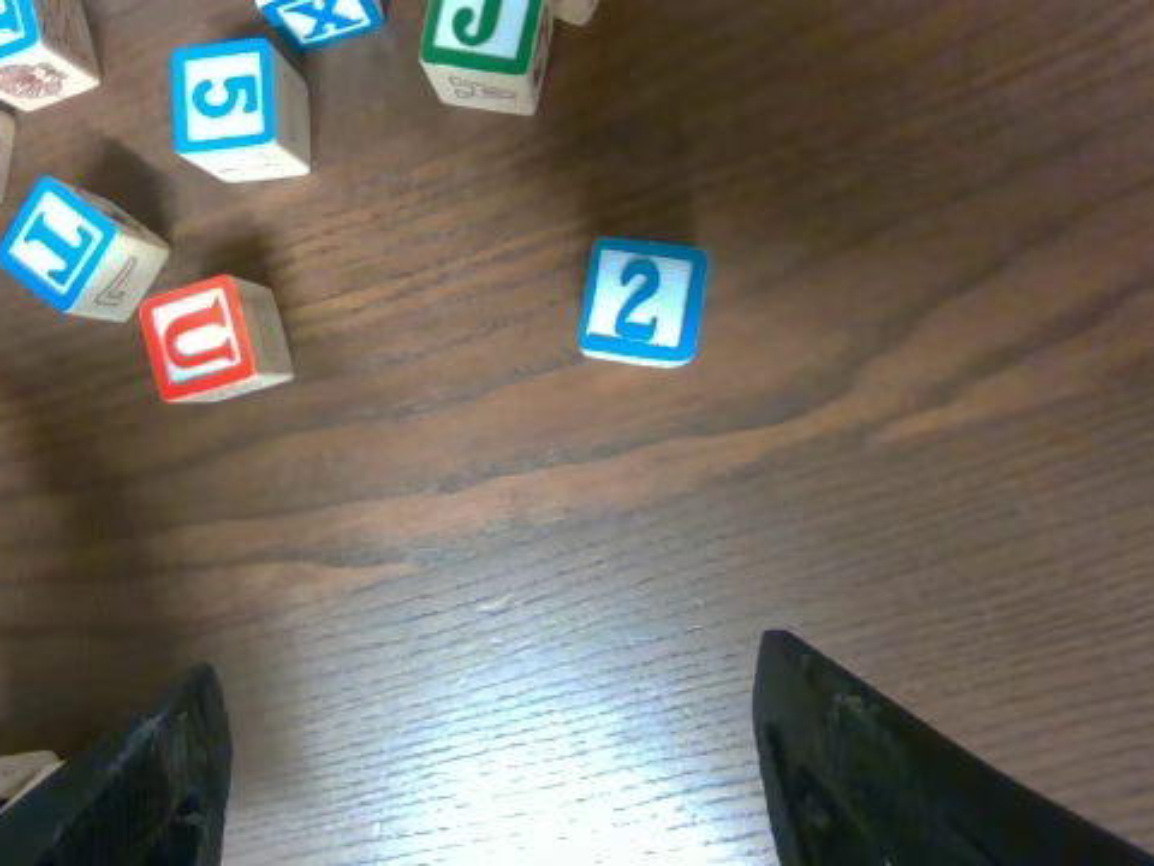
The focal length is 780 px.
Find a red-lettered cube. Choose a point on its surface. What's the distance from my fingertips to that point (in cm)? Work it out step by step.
Where the fingertips would meet: pixel (466, 715), depth ~ 9.5 cm
Red-lettered cube: pixel (212, 323), depth ~ 22.0 cm
Forward = object depth - fingertip depth = 22.0 - 9.5 = 12.5 cm
Right of the fingertips ~ -7.2 cm
Down from the fingertips ~ -6.5 cm
Total distance = sqrt(forward**2 + right**2 + down**2) = sqrt(12.5**2 + (-7.2)**2 + (-6.5)**2) = 15.8 cm
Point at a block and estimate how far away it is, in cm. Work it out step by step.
Position in the image: (645, 301)
Edge pixels: (635, 361), (652, 244)
Apparent size = sqrt((652 - 635)**2 + (361 - 244)**2) = 118 px
Actual size ~ 3.0 cm
Distance = focal length * actual size / apparent size = 780 * 3.0 / 118 = 19.8 cm
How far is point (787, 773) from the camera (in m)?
0.086
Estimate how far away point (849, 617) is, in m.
0.226
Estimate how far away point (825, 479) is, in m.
0.226
